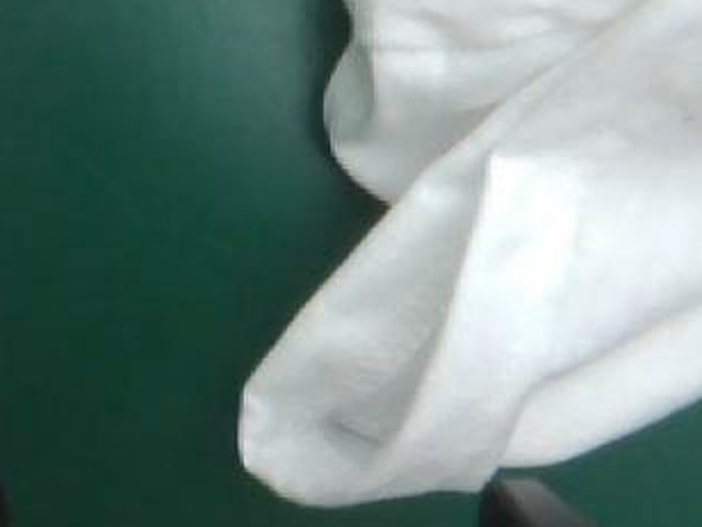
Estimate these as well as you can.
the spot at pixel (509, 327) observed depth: 0.175m.
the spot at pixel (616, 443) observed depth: 0.210m.
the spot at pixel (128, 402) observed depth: 0.195m.
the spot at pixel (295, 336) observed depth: 0.183m.
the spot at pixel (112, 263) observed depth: 0.187m.
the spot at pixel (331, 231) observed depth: 0.192m.
